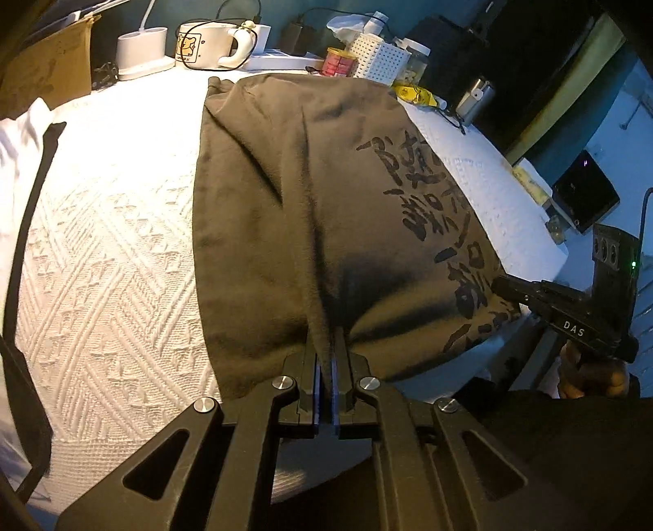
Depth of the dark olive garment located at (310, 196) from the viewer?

I'd say 13.9 cm.

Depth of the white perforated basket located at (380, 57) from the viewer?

I'd say 33.9 cm.

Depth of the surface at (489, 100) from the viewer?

I'd say 44.4 cm.

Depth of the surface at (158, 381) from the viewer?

I'd say 9.2 cm.

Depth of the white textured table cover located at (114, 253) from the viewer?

I'd say 11.0 cm.

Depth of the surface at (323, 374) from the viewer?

I'd say 9.2 cm.

